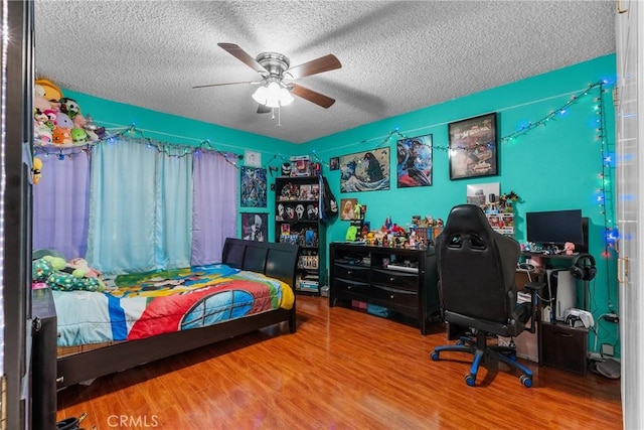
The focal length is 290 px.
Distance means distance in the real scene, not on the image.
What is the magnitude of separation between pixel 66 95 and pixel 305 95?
8.59ft

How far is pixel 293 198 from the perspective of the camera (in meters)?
4.78

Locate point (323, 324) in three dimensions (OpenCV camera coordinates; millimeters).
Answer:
(17, 1240, 3324)

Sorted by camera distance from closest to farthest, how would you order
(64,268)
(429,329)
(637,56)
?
(637,56), (64,268), (429,329)

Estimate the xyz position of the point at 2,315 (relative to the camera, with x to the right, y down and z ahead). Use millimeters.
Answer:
(-450, 142, 414)

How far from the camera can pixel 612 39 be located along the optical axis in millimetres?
2240

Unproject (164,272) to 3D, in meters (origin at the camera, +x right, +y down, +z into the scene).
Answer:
(-1.90, 0.69, 3.54)

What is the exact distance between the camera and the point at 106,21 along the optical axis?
6.75ft

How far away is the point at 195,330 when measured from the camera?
2.42 m

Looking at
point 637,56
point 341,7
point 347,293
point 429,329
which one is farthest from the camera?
point 347,293

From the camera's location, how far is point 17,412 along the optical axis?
44 cm

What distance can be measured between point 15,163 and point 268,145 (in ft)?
15.4

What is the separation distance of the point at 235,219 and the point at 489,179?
3.42 m

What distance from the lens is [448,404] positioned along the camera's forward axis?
188cm

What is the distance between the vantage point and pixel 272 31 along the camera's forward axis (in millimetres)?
2182

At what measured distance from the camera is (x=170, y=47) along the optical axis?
238 centimetres

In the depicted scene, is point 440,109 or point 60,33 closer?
point 60,33

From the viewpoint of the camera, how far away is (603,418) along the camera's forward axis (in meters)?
1.74

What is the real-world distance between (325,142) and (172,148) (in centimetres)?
234

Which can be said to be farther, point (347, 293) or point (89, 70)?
point (347, 293)

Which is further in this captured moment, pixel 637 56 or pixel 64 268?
pixel 64 268

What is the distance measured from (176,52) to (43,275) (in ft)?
6.56

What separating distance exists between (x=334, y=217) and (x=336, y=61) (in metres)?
2.95
